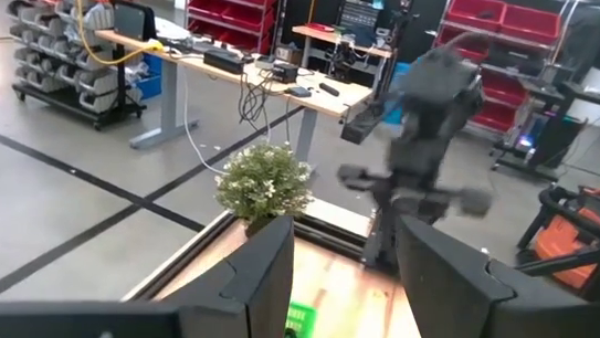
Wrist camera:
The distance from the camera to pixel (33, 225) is 1.89 meters.
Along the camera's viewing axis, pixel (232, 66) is 2.22 meters out.
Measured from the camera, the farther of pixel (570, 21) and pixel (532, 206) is pixel (570, 21).
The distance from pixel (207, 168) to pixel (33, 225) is 1.13 meters.
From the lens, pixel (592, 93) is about 3.42 meters away.
